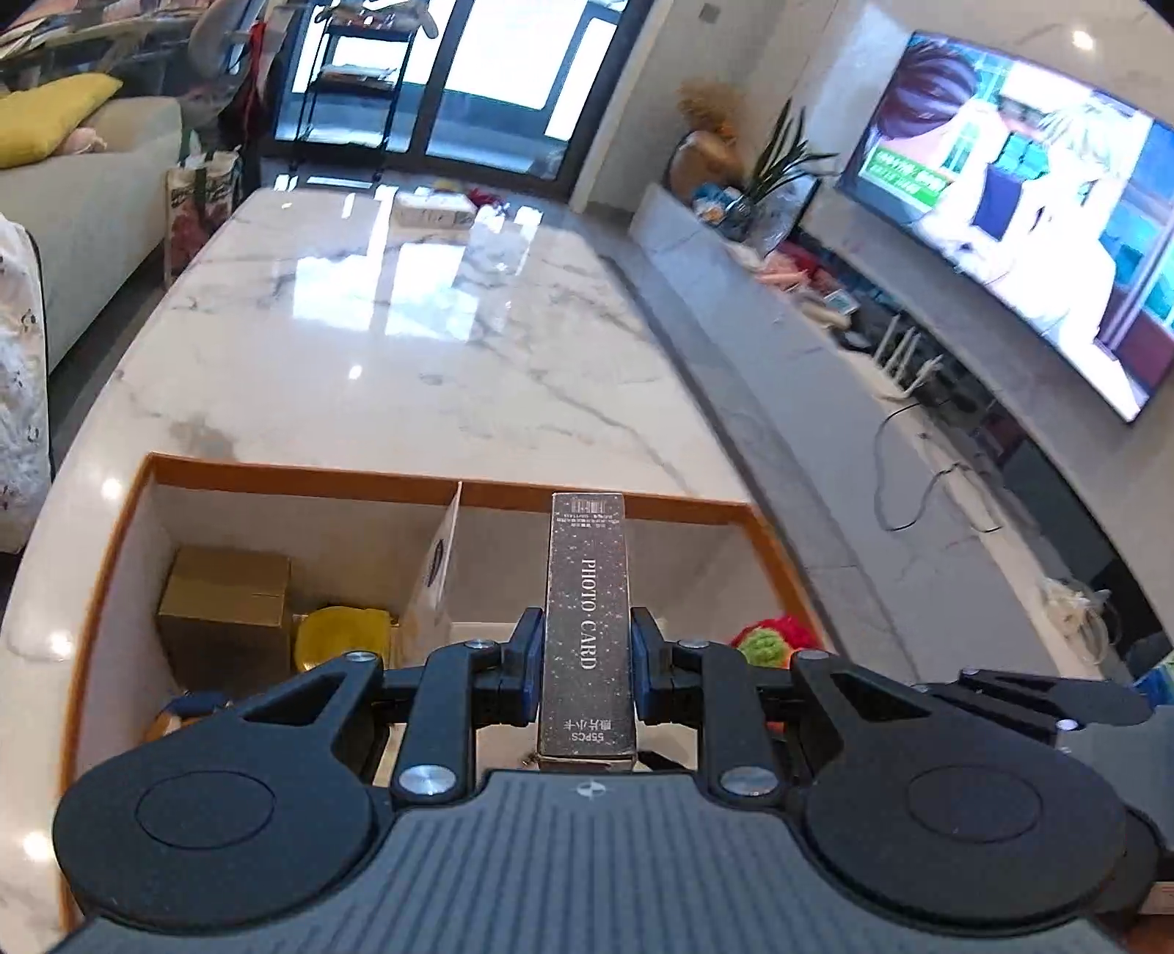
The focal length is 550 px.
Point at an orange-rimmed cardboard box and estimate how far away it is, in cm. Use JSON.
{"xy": [456, 487], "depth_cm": 22.1}
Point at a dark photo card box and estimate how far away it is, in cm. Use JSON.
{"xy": [587, 616], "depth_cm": 12.6}
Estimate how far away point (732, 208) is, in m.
1.782
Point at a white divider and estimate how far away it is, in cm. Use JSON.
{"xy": [439, 565], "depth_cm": 20.5}
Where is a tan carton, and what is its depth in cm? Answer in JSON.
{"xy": [227, 616], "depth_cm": 18.4}
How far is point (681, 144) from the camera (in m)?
2.021
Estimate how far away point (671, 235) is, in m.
2.084
